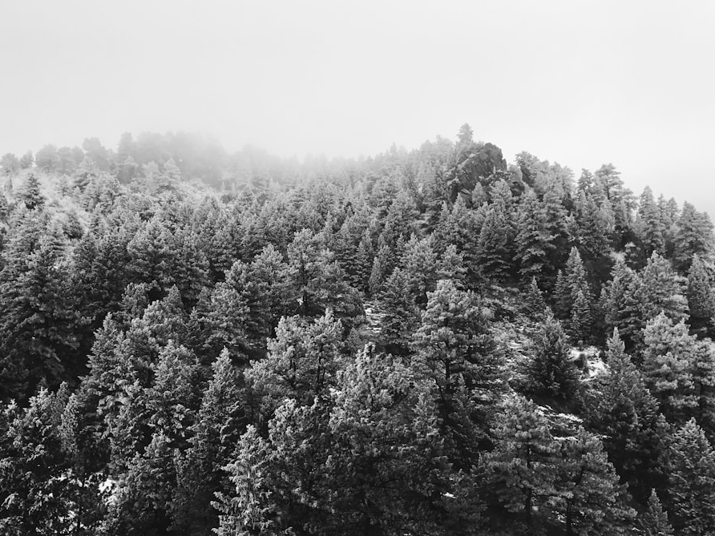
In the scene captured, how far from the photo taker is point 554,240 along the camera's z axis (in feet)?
215

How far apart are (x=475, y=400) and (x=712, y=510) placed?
16946 millimetres

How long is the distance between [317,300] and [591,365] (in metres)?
31.7

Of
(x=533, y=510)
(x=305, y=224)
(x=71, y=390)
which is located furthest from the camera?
(x=305, y=224)

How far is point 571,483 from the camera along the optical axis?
25664 millimetres

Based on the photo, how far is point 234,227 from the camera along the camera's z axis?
2245 inches

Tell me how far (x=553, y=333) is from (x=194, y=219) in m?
50.8

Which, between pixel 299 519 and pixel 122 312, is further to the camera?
pixel 122 312

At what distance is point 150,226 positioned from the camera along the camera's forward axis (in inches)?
1776

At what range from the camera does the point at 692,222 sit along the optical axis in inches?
2738

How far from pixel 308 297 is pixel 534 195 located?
143ft

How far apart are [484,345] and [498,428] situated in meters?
6.46

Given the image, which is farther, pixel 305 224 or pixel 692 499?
pixel 305 224

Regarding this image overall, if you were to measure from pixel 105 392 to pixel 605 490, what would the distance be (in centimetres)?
3506

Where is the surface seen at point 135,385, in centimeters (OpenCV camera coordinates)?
(-1482, 785, 2713)

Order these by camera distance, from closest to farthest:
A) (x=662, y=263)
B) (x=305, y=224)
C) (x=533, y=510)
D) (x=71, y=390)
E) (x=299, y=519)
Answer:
1. (x=299, y=519)
2. (x=533, y=510)
3. (x=71, y=390)
4. (x=662, y=263)
5. (x=305, y=224)

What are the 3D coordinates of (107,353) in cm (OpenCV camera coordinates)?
(-1898, 652, 3088)

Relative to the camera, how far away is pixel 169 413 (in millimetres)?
26745

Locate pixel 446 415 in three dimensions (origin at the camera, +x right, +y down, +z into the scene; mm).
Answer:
(6303, 10566, 30114)

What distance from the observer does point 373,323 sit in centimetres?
4977

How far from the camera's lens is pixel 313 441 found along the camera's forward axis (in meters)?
23.4

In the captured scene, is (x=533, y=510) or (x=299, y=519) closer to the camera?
(x=299, y=519)

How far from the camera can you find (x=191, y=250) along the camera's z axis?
4645 cm
